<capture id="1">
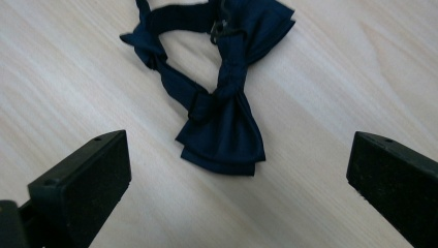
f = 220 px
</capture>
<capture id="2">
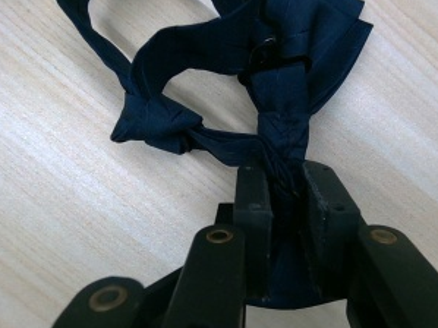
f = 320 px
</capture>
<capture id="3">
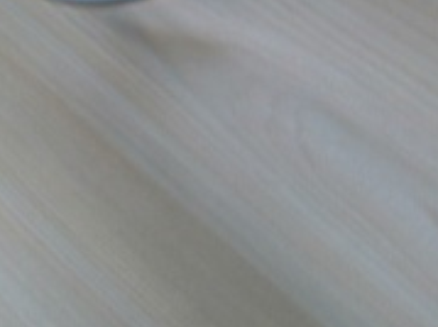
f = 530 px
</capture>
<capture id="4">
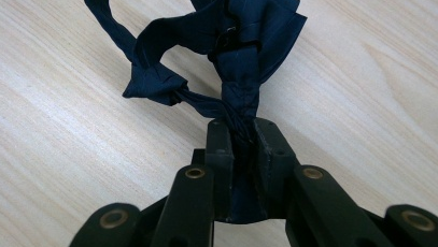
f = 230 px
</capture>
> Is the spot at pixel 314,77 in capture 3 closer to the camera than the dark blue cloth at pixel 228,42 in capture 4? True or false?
false
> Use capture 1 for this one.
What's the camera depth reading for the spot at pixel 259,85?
149 millimetres
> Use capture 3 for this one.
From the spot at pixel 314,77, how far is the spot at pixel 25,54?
140 millimetres
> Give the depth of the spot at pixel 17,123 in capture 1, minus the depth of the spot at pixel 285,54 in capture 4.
56 millimetres
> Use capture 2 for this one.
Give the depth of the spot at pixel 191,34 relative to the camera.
90 millimetres
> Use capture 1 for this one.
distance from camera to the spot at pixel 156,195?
148 millimetres
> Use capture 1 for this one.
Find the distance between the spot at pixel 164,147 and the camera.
149 millimetres
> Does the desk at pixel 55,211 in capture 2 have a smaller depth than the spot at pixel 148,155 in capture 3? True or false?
true
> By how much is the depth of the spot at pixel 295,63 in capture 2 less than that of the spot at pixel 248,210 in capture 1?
57 millimetres
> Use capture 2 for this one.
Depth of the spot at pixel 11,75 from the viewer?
123 millimetres
